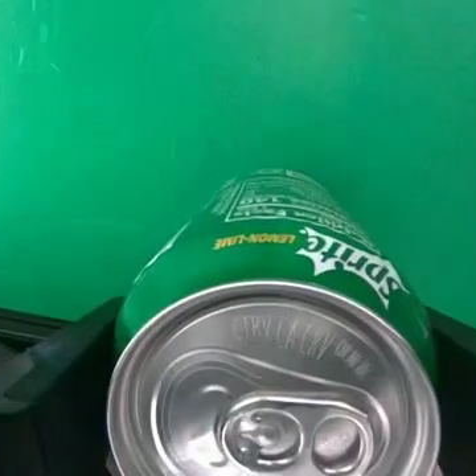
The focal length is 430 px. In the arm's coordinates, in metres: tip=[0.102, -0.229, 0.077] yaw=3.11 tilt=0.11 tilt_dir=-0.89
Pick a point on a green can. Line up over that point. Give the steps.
Green can: at (275, 357)
Spot straight below the gripper: (262, 316)
Error right in the picture ≈ 0.002 m
Error up in the picture ≈ 0.010 m, ignoring height (the point only appears below the landing spot because of the viewpoint)
Picture right, in the arm's axes = (cos(yaw), sin(yaw)) = (cos(3.11), sin(3.11)) = (-1.000, 0.032)
Picture up, in the arm's axes = (-sin(yaw), cos(yaw)) = (-0.032, -1.000)
Move = error right × picture right + error up × picture up = 0.002 × (-1.000, 0.032) + 0.010 × (-0.032, -1.000) = (-0.002, -0.010) m
Goal = tip + move = (0.102, -0.229) + (-0.002, -0.010) = (0.100, -0.239) m
Length of the move = √((-0.002)² + (-0.010)²) = 0.010 m
Lined up to begin with (within 0.02 m)? 0.010 < 0.02, so yes
